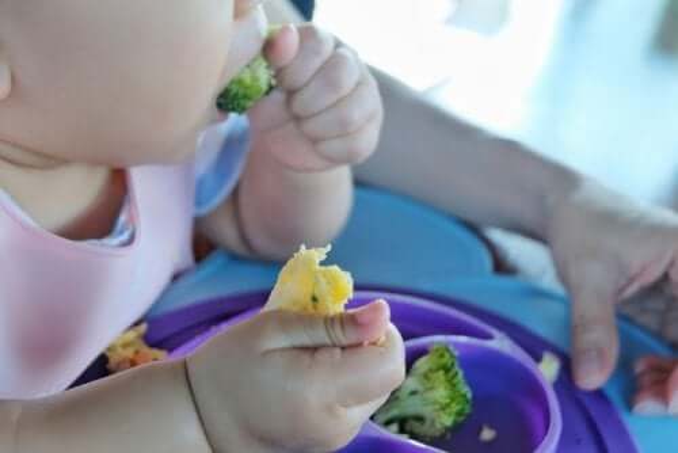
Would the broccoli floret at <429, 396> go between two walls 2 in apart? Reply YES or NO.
YES.

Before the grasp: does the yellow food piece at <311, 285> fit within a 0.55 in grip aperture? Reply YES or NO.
NO.

